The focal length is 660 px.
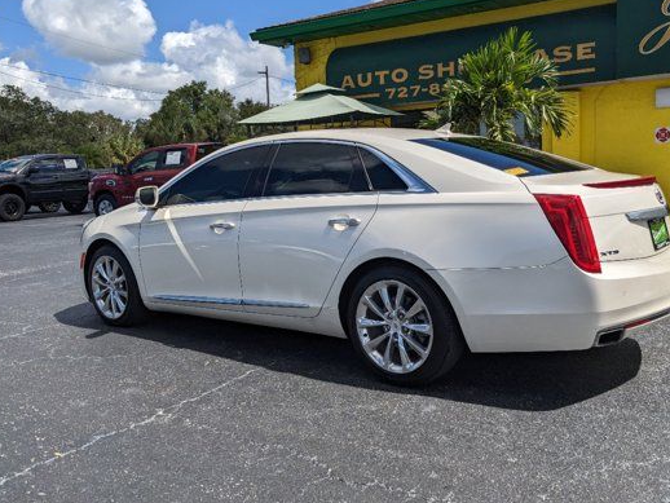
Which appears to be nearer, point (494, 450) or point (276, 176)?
point (494, 450)

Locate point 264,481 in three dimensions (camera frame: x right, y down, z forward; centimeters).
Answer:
(-30, 98, 285)

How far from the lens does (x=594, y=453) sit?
2921 mm

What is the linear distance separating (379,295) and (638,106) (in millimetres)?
8042

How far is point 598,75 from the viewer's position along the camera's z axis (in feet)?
33.0

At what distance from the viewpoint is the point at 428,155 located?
386cm

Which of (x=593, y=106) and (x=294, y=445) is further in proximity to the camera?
(x=593, y=106)

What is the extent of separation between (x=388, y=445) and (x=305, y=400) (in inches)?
29.8

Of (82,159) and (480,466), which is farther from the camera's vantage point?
(82,159)

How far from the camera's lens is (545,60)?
9676 mm

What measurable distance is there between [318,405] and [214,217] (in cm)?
167

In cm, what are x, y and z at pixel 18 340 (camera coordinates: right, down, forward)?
(-247, 70, 526)

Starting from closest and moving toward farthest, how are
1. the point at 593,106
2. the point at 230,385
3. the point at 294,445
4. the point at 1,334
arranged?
1. the point at 294,445
2. the point at 230,385
3. the point at 1,334
4. the point at 593,106

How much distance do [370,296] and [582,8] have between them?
27.5 feet

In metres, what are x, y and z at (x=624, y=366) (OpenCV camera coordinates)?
(1.79, 0.71, 4.01)

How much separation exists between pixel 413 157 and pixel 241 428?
1804mm

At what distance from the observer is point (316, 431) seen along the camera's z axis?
3317mm

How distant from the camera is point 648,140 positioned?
32.8 feet

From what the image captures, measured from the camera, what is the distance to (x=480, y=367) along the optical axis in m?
4.09

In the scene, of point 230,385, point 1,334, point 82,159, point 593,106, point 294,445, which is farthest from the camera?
point 82,159

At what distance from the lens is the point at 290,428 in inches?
132

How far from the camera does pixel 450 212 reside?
11.6 feet

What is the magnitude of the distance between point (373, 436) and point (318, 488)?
0.52 metres
